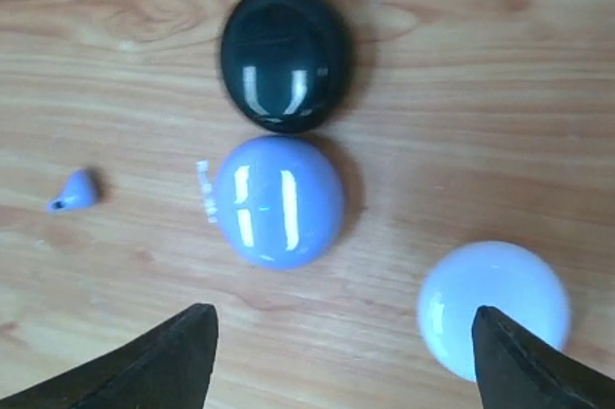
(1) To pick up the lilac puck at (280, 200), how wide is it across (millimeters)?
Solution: 48 millimeters
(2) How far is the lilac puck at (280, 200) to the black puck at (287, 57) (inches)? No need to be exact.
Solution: 2 inches
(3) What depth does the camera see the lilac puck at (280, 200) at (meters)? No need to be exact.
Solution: 0.20 meters
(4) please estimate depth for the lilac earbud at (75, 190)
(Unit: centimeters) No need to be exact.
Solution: 24 centimeters
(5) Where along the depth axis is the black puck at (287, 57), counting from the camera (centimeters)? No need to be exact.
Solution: 18 centimeters
